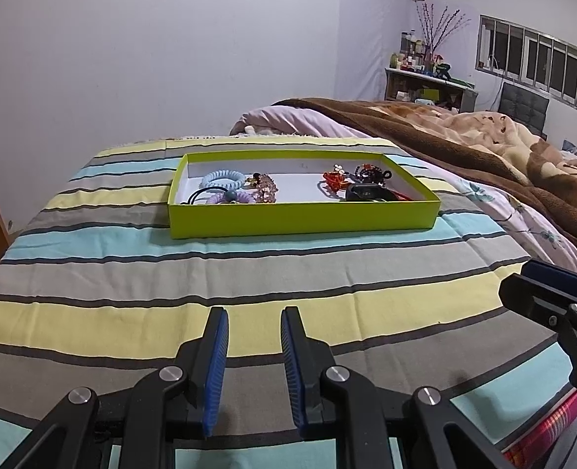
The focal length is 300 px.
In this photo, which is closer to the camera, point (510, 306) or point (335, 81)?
point (510, 306)

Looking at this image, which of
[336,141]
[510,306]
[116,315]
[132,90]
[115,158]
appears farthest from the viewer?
[132,90]

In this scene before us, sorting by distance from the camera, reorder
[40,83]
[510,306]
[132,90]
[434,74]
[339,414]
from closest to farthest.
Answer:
[339,414] → [510,306] → [40,83] → [132,90] → [434,74]

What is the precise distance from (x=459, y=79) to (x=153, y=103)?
2460mm

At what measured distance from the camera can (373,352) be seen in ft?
0.581

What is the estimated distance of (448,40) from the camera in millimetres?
2016

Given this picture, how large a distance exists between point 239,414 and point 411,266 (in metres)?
0.194

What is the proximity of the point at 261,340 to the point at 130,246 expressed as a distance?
0.494ft

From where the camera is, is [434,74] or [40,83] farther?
[434,74]

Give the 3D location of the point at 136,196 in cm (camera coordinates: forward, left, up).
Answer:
(32.9, 18.1, 4.7)

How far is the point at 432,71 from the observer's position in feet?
6.984

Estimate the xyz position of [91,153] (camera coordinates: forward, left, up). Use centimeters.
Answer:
(108.5, 85.0, 35.9)

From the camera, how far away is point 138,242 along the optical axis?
0.828ft

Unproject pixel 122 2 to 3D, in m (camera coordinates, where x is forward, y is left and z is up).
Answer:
(0.841, 0.654, 0.977)

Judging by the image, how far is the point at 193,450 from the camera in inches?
4.50

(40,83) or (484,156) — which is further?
(40,83)

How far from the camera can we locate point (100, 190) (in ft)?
1.097

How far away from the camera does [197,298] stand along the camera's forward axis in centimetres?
20.6

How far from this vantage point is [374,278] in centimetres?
24.0

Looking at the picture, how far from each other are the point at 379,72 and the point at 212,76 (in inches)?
60.42

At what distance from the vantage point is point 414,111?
1.146m

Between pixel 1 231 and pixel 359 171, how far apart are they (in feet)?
3.445

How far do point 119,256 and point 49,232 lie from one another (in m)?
0.111
